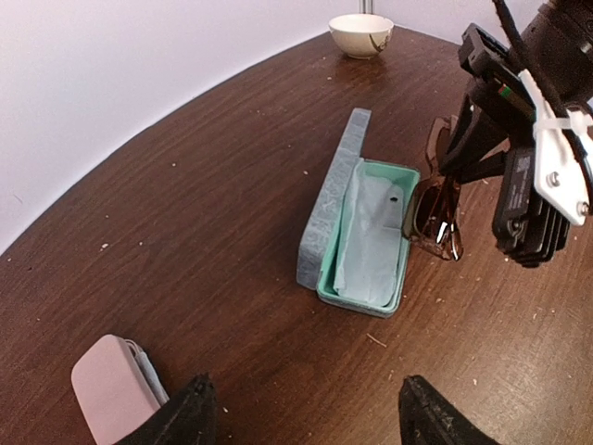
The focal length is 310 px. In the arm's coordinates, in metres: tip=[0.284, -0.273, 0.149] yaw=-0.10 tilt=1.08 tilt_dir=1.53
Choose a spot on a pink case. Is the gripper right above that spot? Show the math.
Pink case: at (112, 389)
Going straight down, the gripper lands at: (328, 416)
Offset right in the picture ≈ -0.162 m
Offset up in the picture ≈ 0.002 m
Picture right, in the arm's axes = (cos(yaw), sin(yaw)) = (cos(-0.10), sin(-0.10)) = (0.995, -0.100)
Picture up, in the arm's axes = (-sin(yaw), cos(yaw)) = (0.100, 0.995)
Move = offset right · picture right + offset up · picture up = -0.162 · (0.995, -0.100) + 0.002 · (0.100, 0.995) = (-0.161, 0.018) m
Target = tip + move = (0.284, -0.273) + (-0.161, 0.018) = (0.123, -0.255) m
Distance to move = √((-0.161)² + 0.018²) = 0.162 m
Lined up (within 0.02 m)? 0.162 ≥ 0.02, so no
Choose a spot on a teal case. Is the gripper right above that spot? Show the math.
Teal case: at (402, 176)
Going straight down, the gripper lands at: (328, 416)
Offset right in the picture ≈ 0.086 m
Offset up in the picture ≈ 0.222 m
Picture right, in the arm's axes = (cos(yaw), sin(yaw)) = (cos(-0.10), sin(-0.10)) = (0.995, -0.100)
Picture up, in the arm's axes = (-sin(yaw), cos(yaw)) = (0.100, 0.995)
Move = offset right · picture right + offset up · picture up = 0.086 · (0.995, -0.100) + 0.222 · (0.100, 0.995) = (0.108, 0.212) m
Target = tip + move = (0.284, -0.273) + (0.108, 0.212) = (0.392, -0.061) m
Distance to move = √(0.108² + 0.212²) = 0.238 m
Lined up (within 0.02 m)? 0.238 ≥ 0.02, so no
